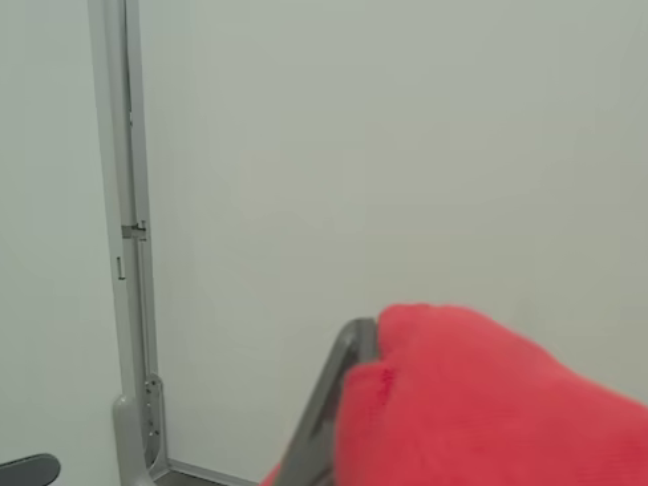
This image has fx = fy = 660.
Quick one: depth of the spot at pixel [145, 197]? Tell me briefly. The estimated depth of the spot at pixel [145, 197] from the camera is 42.7 inches.
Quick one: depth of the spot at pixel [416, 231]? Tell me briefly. The estimated depth of the spot at pixel [416, 231] from the camera is 34.6 inches.
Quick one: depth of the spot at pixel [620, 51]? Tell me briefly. The estimated depth of the spot at pixel [620, 51] from the camera is 28.9 inches.
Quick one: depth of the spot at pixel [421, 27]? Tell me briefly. The estimated depth of the spot at pixel [421, 27] from the camera is 33.1 inches.
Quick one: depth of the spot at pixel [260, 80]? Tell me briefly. The estimated depth of the spot at pixel [260, 80] from the camera is 37.8 inches.
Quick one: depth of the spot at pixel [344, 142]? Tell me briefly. The estimated depth of the spot at pixel [344, 142] from the camera is 35.9 inches.
